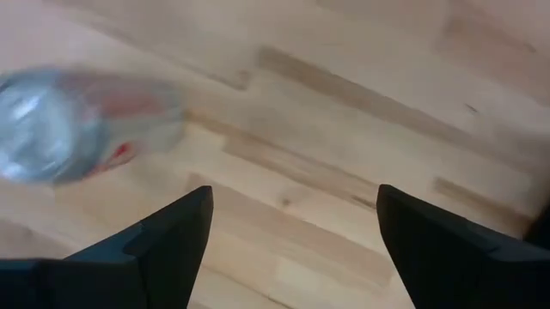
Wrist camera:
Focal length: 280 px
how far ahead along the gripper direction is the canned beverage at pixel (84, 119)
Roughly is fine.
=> 4cm
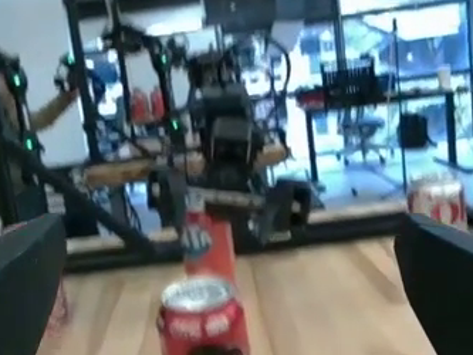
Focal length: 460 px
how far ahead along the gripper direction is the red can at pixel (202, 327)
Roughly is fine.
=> 16cm
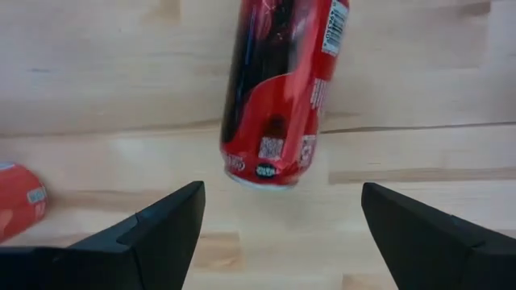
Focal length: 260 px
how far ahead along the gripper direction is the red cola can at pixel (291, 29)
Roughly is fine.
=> 5cm
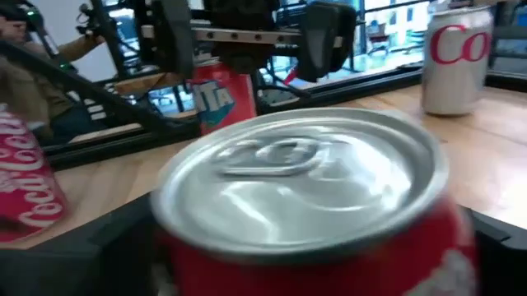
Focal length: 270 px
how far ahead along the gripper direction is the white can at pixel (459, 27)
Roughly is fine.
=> 21cm
